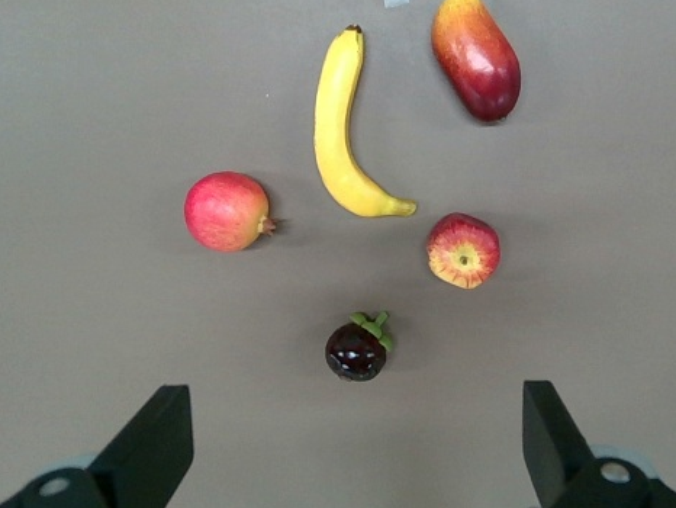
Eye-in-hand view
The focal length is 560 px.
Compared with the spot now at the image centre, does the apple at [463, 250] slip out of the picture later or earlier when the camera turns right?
Later

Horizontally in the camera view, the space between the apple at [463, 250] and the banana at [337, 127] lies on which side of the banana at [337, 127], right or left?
Right

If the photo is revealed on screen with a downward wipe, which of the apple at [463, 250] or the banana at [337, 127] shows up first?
The banana

